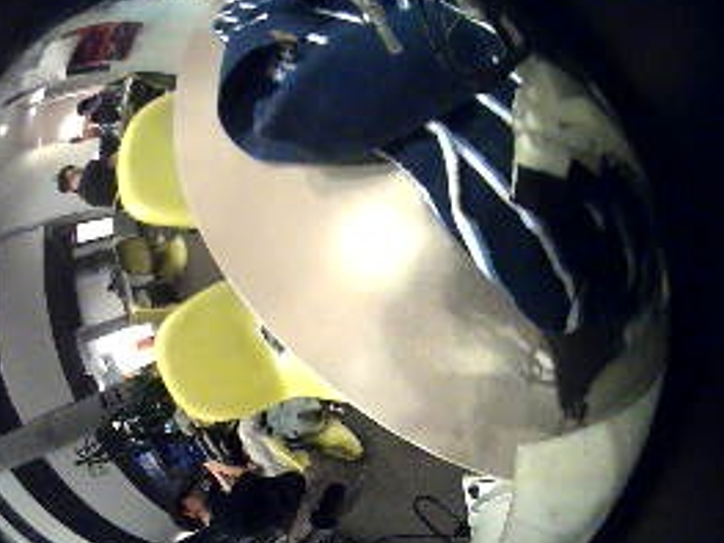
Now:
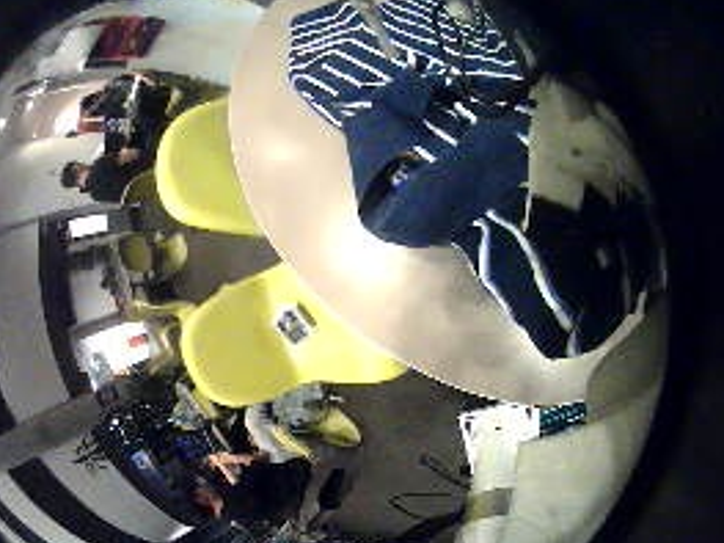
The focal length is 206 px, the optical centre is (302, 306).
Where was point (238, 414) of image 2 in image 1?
[234, 423]
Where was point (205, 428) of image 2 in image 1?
[196, 437]
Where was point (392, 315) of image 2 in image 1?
[351, 340]
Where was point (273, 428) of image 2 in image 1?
[267, 440]
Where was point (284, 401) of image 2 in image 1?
[279, 411]
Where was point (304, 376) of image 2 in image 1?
[291, 390]
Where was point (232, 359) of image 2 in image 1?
[209, 370]
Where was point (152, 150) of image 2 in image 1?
hidden
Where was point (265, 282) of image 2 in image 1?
hidden
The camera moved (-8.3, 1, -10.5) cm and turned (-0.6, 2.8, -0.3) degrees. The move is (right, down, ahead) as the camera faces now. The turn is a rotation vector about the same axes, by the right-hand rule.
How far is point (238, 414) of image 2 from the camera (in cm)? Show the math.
Match in image 1: (234, 423)
Lens distortion: too large to triangulate
Depth by eye ≈ 172.8 cm
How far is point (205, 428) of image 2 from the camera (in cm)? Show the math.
Match in image 1: (196, 437)
Lens distortion: too large to triangulate
Depth by eye ≈ 123.3 cm
